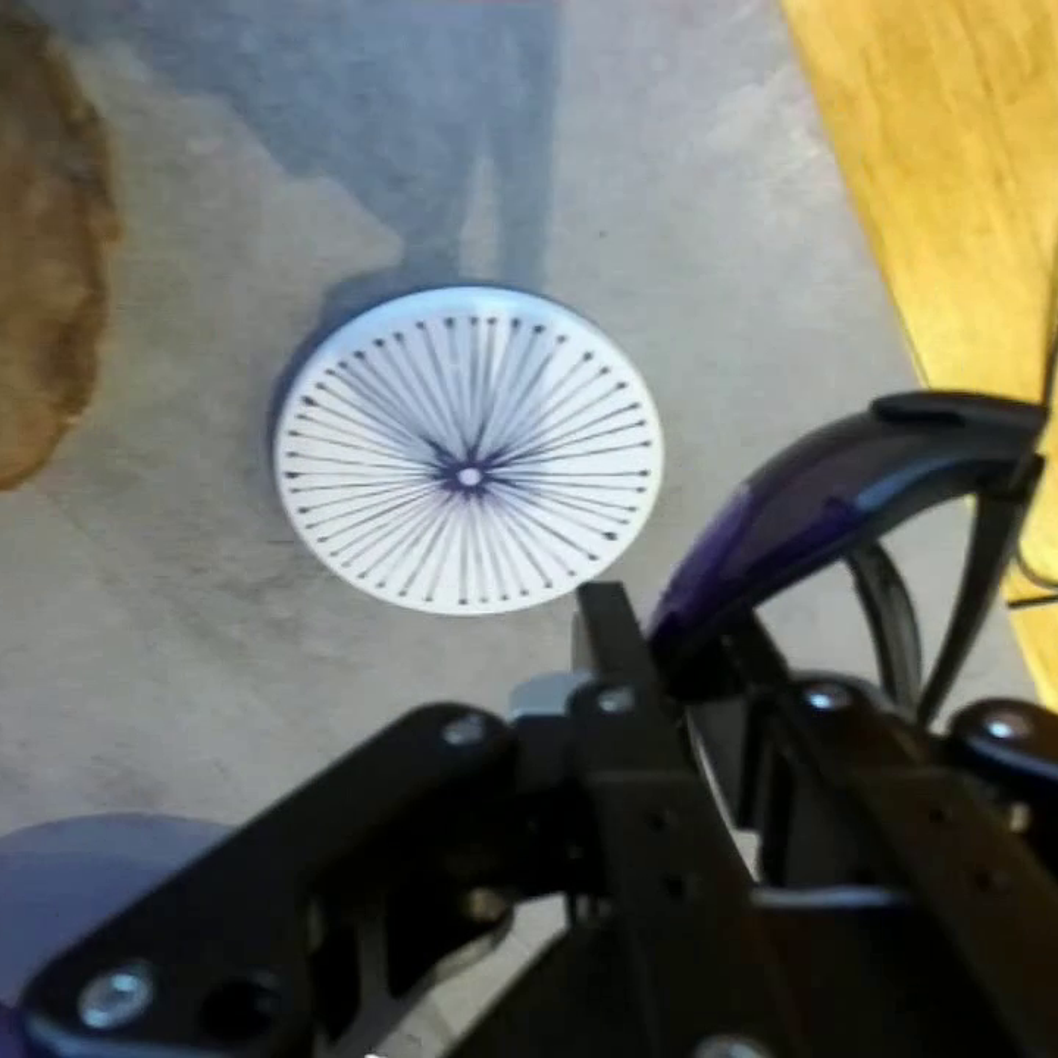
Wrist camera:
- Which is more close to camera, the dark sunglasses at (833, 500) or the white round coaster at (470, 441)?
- The dark sunglasses.
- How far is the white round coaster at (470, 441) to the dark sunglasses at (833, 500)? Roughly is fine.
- 6 in.
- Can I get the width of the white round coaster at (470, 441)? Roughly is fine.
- 4 in.
